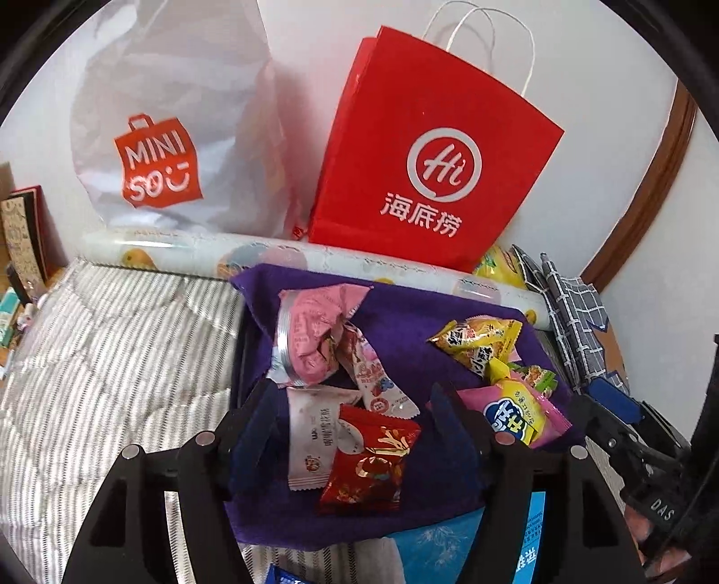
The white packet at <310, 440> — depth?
About 6.1 in
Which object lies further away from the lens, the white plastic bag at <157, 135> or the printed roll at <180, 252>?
The printed roll
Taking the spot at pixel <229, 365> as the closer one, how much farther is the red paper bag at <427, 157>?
About 1.9 in
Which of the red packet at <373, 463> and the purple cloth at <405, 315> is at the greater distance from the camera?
The purple cloth
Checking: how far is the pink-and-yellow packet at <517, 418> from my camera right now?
About 6.5 in
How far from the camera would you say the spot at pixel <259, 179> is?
About 9.0 in
